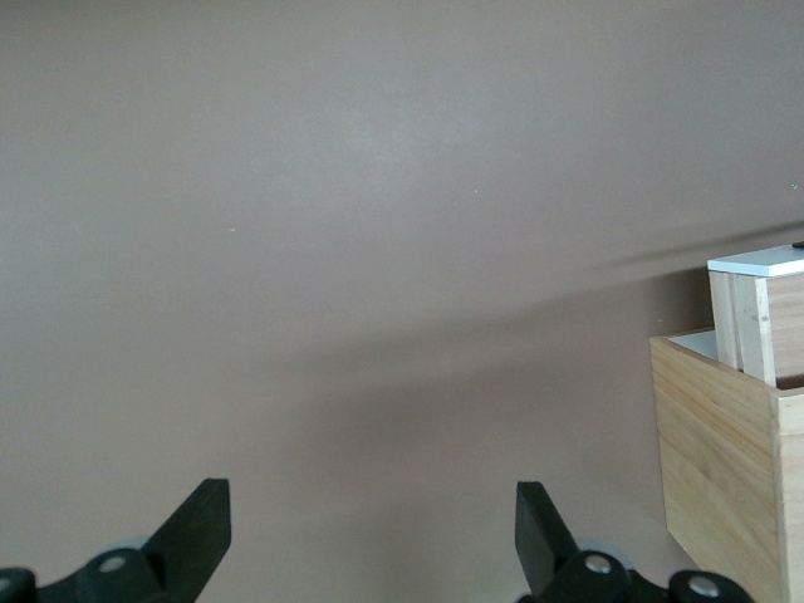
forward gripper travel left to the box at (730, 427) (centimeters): 29.2
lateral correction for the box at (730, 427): right
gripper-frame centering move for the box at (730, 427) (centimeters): right 32.0, down 7.9
